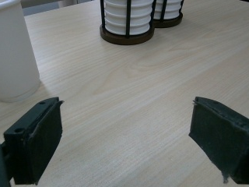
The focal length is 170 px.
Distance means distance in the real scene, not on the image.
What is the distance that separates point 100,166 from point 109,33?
23.8 cm

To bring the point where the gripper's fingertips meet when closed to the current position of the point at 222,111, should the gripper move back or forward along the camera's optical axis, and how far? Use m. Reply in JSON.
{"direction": "back", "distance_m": 0.034}

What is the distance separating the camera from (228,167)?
73 mm

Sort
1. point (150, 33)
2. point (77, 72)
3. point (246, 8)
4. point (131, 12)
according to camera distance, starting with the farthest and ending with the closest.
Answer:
point (246, 8) > point (150, 33) > point (131, 12) > point (77, 72)

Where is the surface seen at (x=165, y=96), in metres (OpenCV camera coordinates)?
(0.050, 0.003, 0.214)

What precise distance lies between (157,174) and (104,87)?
0.123 m

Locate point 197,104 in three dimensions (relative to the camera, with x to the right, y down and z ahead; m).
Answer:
(0.038, 0.006, 0.092)

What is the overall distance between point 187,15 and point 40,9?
1.643m

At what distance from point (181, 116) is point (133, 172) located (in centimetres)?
8.4

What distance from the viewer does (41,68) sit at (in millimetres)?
250

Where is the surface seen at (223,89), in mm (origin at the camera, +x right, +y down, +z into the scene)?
(128, -5, 227)

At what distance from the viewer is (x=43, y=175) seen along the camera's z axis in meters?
0.139

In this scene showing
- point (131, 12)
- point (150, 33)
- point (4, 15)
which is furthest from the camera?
point (150, 33)

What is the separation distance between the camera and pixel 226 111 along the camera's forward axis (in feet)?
0.261

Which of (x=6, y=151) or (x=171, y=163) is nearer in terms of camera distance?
(x=6, y=151)

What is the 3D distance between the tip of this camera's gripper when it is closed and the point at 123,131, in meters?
0.069

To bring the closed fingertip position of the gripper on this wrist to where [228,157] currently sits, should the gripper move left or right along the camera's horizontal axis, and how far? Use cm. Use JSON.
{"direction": "right", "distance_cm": 4.2}

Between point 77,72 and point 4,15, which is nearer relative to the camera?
point 4,15

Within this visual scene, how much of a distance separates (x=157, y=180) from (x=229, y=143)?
8.9cm

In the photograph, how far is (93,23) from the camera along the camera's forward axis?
0.375 metres

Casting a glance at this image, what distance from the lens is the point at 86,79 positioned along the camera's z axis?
23.2 centimetres

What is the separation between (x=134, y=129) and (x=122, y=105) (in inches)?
1.37

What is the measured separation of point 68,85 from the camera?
8.72 inches

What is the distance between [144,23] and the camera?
296mm

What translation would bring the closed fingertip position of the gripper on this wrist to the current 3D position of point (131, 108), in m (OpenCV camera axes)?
(0.006, 0.010, 0.084)

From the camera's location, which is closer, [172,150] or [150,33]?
[172,150]

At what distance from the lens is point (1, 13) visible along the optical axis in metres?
0.137
